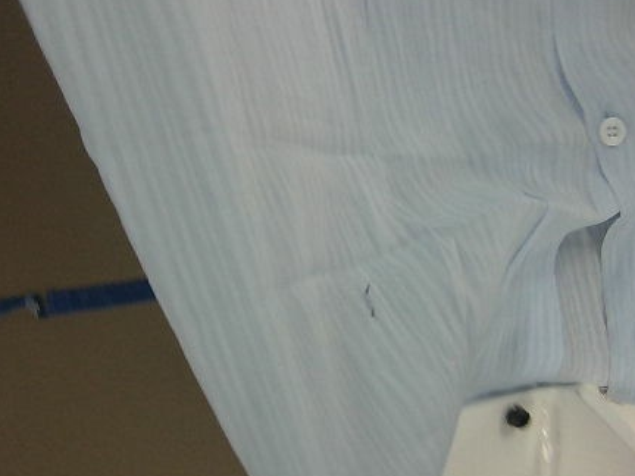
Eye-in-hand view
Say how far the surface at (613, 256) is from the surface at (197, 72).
roughly 21.7 centimeters

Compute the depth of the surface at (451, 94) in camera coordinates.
It's 27.1 centimeters away.

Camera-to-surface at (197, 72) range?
The camera is 18.1 centimeters from the surface at (197, 72).

